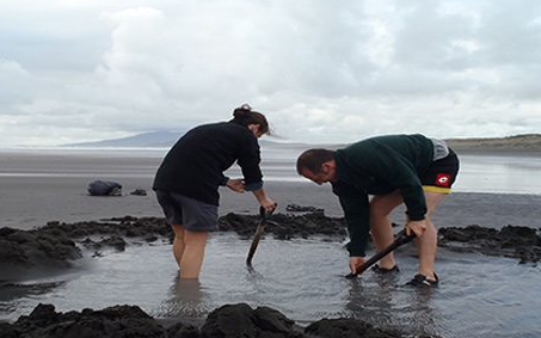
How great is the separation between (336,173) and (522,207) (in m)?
7.77

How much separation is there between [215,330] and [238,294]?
72.4 inches

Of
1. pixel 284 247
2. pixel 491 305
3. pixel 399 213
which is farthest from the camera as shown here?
pixel 399 213

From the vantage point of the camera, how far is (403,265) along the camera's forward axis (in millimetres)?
6830

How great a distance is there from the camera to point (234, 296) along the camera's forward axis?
17.2ft

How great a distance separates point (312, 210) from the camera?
11281mm

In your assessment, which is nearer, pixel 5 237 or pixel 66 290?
pixel 66 290

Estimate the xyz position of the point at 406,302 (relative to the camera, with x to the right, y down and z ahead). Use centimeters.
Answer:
(114, 112, 503)

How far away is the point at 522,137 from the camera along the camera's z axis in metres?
76.3

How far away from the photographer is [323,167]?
547cm

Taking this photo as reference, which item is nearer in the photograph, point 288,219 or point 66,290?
point 66,290

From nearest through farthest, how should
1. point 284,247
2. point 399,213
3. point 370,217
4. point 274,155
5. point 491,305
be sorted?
point 491,305 < point 370,217 < point 284,247 < point 399,213 < point 274,155

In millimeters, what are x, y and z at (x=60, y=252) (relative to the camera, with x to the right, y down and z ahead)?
(-2177, 869, 6398)

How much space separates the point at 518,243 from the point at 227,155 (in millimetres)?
4386

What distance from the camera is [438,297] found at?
517cm

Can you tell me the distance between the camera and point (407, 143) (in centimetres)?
574

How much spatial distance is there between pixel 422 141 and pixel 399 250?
2087 mm

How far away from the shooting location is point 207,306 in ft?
16.1

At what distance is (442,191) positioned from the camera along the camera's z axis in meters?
5.96

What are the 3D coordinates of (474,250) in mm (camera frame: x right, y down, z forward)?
(2535, 1009, 7394)

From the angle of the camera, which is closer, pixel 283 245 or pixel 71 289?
pixel 71 289

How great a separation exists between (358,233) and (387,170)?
0.88 meters

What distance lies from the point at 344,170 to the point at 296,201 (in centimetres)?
763
